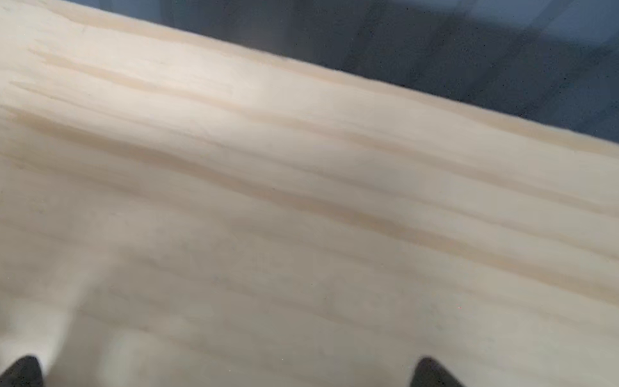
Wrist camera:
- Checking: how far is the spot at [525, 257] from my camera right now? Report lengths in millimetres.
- 134 millimetres.
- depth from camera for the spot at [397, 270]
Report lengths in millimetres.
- Around 125 millimetres.
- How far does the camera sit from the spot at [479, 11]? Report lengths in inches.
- Roughly 12.9 inches.
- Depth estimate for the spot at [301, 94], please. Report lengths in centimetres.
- It's 13.6 centimetres away.
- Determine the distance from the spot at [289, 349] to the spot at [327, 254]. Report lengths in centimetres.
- It comes to 2.5 centimetres.
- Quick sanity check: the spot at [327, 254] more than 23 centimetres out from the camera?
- No.
